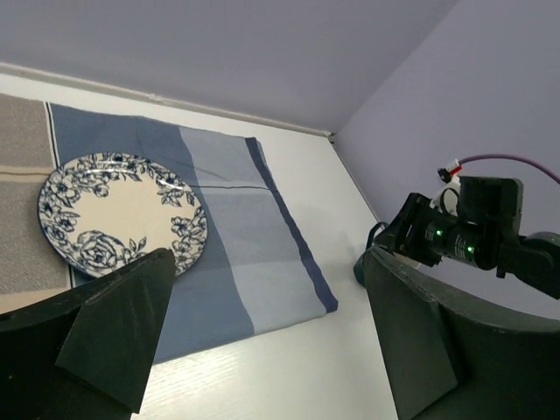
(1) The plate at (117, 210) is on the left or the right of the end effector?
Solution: left
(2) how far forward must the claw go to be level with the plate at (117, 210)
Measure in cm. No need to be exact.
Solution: about 22 centimetres
